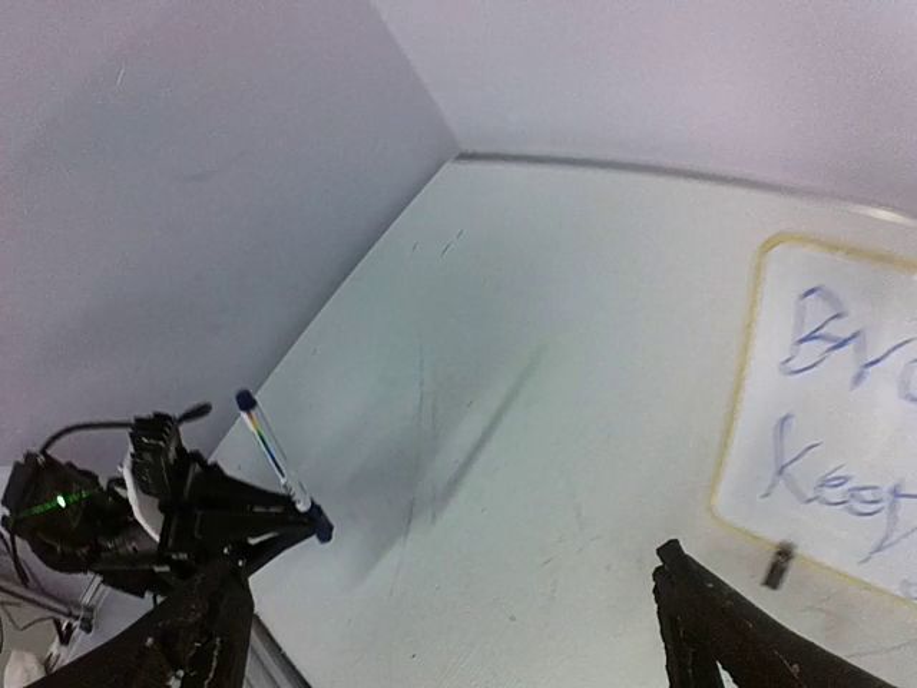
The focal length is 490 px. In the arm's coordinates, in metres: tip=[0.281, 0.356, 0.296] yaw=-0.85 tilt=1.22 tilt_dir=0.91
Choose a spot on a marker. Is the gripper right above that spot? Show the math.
Marker: pixel (310, 512)
Going straight down, the gripper lands at: (636, 649)
Offset right in the image ~ -0.174 m
Offset up in the image ~ 0.093 m
Image right, in the arm's axes = (cos(yaw), sin(yaw)) = (cos(-0.85), sin(-0.85)) = (0.660, -0.751)
Image up, in the arm's axes = (-sin(yaw), cos(yaw)) = (0.751, 0.660)
Move = offset right * image right + offset up * image up = -0.174 * (0.660, -0.751) + 0.093 * (0.751, 0.660) = (-0.045, 0.192) m
Goal = tip + move = (0.281, 0.356) + (-0.045, 0.192) = (0.236, 0.548) m
Length of the move = sqrt((-0.045)**2 + 0.192**2) = 0.197 m
Lined up (within 0.02 m)? 0.197 >= 0.02, so no
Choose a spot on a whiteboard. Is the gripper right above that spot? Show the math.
Whiteboard: pixel (820, 466)
Going straight down, the gripper lands at: (636, 649)
Offset right in the image ~ 0.141 m
Offset up in the image ~ 0.071 m
Image right, in the arm's axes = (cos(yaw), sin(yaw)) = (cos(-0.85), sin(-0.85)) = (0.660, -0.751)
Image up, in the arm's axes = (-sin(yaw), cos(yaw)) = (0.751, 0.660)
Move = offset right * image right + offset up * image up = 0.141 * (0.660, -0.751) + 0.071 * (0.751, 0.660) = (0.146, -0.059) m
Goal = tip + move = (0.281, 0.356) + (0.146, -0.059) = (0.427, 0.297) m
Length of the move = sqrt(0.146**2 + (-0.059)**2) = 0.157 m
Lined up (within 0.02 m)? 0.157 >= 0.02, so no
